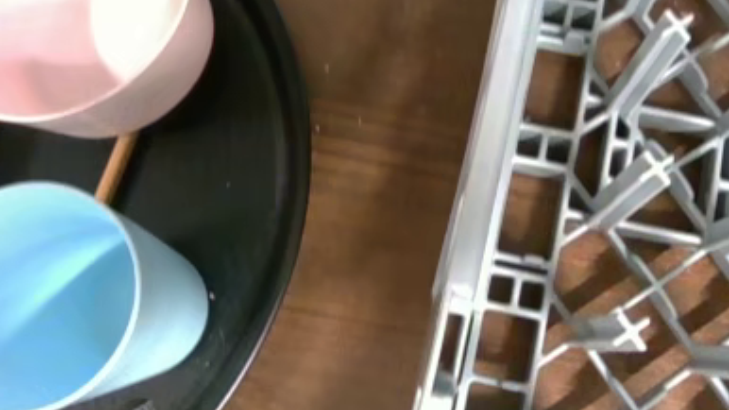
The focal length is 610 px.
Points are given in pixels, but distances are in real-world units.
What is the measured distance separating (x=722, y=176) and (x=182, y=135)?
0.260 m

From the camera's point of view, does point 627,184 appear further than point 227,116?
No

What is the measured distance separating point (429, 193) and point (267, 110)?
8.9 centimetres

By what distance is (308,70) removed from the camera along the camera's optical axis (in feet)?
1.042

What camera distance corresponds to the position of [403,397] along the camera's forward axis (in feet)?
0.900

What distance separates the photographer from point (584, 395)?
0.855 feet

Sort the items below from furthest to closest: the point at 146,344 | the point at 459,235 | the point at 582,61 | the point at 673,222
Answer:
the point at 582,61 > the point at 673,222 > the point at 146,344 > the point at 459,235

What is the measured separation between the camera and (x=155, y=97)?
0.927 feet

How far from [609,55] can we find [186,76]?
0.654 ft

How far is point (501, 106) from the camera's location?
193 millimetres

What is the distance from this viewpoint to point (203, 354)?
11.32 inches

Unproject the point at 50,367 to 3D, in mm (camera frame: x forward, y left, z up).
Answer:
(262, 123, -65)

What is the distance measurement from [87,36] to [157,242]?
13.9cm

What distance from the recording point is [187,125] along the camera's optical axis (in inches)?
12.49

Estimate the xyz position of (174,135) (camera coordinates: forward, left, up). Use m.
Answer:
(0.317, 0.091, 0.034)

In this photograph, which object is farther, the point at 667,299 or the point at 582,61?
the point at 582,61

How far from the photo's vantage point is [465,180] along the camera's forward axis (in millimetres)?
193

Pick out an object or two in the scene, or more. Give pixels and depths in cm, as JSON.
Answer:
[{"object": "blue cup", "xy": [34, 316], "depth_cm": 27.3}, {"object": "bowl", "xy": [68, 2], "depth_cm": 33.6}]
